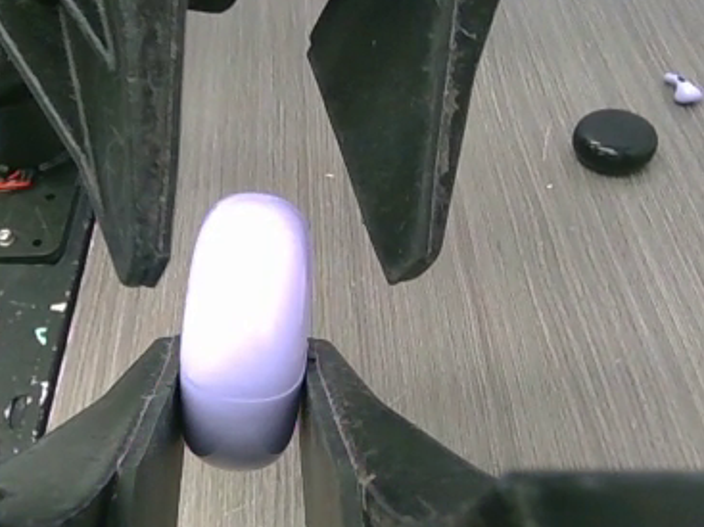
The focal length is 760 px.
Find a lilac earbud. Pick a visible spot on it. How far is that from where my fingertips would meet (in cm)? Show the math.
Where the fingertips would meet: pixel (241, 354), depth ≈ 14.9 cm
Lilac earbud: pixel (244, 351), depth ≈ 11.3 cm
Ahead = object depth − fingertip depth = 11.3 − 14.9 = -3.6 cm
Right of the fingertips ≈ 0.1 cm
Down from the fingertips ≈ -0.5 cm
Straight-line distance = √(ahead² + right² + down²) = √((-3.6)² + 0.1² + (-0.5)²) = 3.6 cm
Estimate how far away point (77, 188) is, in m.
0.495
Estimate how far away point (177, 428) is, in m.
0.124
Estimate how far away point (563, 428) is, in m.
0.359
